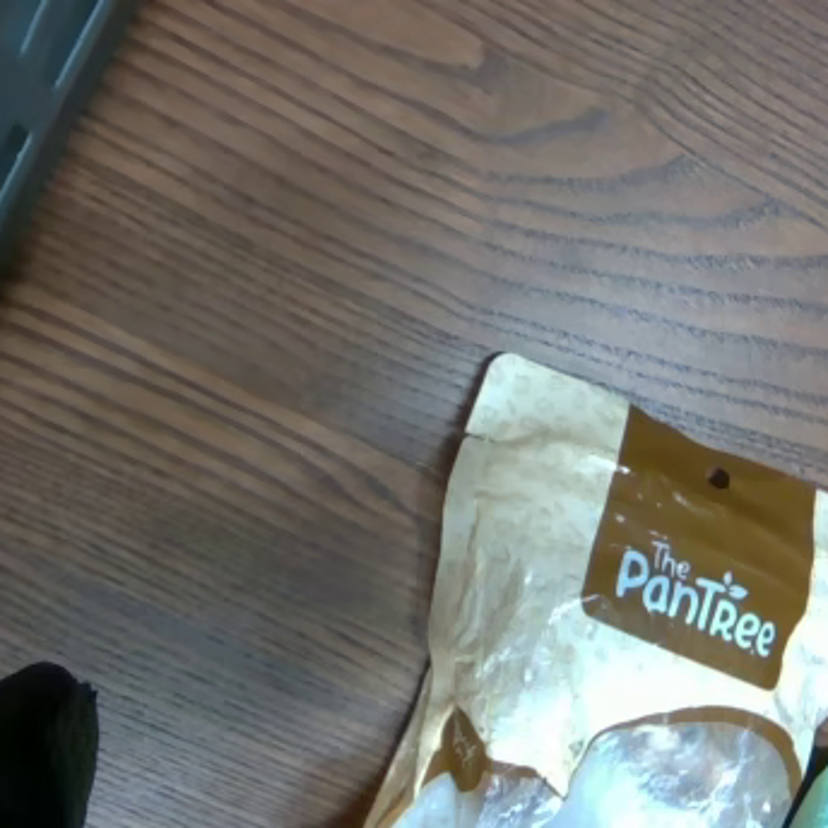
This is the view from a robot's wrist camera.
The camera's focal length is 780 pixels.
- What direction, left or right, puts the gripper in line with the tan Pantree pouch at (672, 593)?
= right
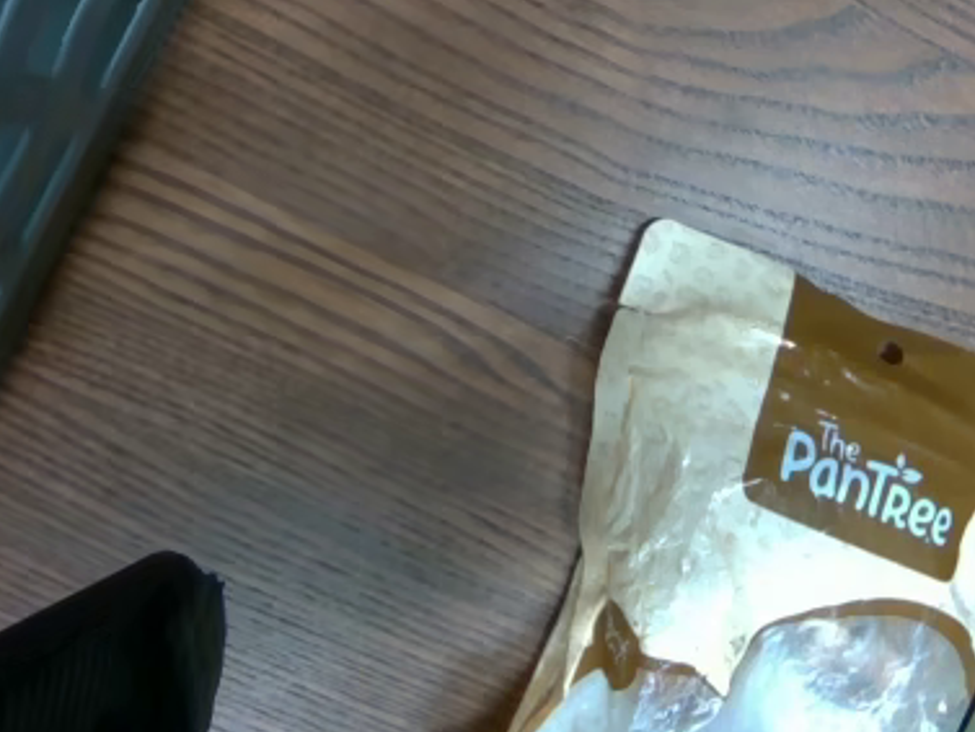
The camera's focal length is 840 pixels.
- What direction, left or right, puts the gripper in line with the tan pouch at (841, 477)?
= right
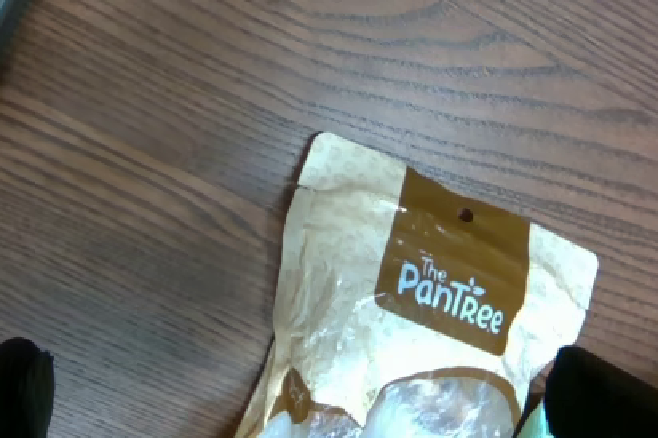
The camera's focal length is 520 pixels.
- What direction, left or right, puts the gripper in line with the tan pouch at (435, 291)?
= right
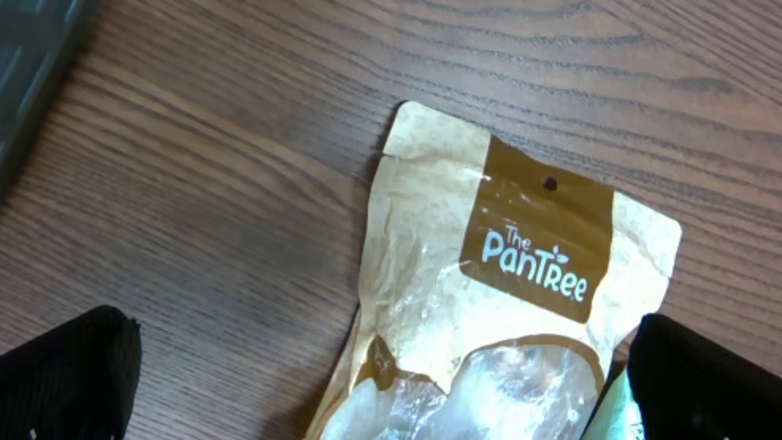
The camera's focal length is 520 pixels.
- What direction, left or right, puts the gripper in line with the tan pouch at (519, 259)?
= right
